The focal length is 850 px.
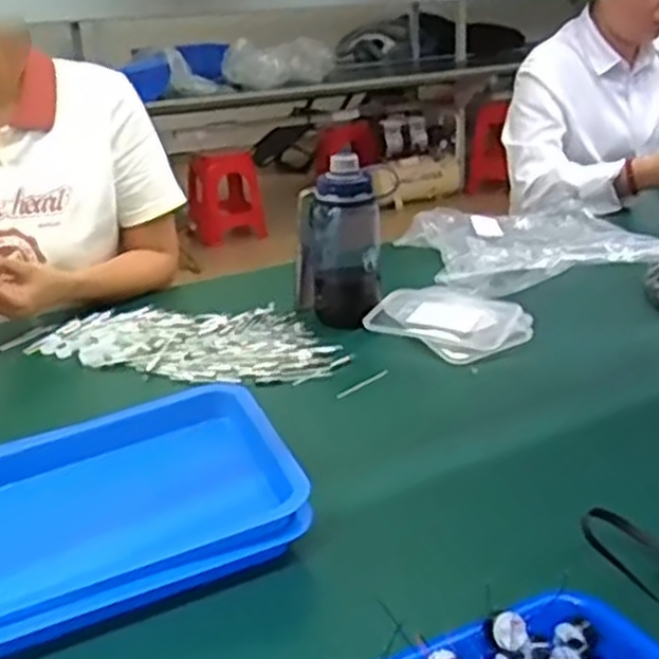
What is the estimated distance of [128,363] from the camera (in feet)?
3.257

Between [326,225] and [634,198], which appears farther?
[634,198]

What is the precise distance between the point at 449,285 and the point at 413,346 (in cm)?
15.7

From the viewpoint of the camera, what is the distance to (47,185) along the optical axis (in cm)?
116.4

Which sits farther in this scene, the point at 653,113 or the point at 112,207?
the point at 653,113

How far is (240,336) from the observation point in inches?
41.03

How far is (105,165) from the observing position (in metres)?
1.186

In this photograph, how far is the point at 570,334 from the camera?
102.9 centimetres

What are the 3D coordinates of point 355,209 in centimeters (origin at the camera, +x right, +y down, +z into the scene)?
(3.3, -15.0, 106.3)

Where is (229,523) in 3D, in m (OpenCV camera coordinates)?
(-0.078, 0.149, 0.657)

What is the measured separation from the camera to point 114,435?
766 millimetres

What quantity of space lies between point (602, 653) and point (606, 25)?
143.5cm

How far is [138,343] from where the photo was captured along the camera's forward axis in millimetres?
1029

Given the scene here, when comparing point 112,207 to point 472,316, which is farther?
point 112,207

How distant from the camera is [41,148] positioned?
1.168 m

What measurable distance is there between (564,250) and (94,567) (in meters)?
0.722

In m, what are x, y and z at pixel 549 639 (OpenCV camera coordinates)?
(0.134, 0.189, 0.527)

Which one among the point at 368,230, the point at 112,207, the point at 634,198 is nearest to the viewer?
the point at 368,230

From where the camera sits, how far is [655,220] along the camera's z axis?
160.7 cm

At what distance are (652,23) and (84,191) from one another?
1124mm

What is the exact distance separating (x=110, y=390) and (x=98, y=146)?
392 millimetres

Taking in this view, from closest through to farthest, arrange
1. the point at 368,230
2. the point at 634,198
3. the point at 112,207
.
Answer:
the point at 368,230, the point at 112,207, the point at 634,198
